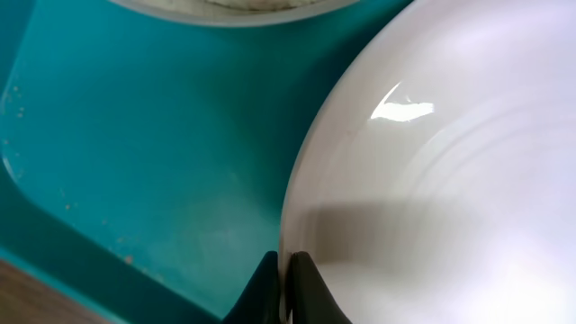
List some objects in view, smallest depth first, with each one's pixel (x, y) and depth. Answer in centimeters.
- white bowl: [198, 12]; 9.7 cm
- teal plastic tray: [145, 170]; 11.3 cm

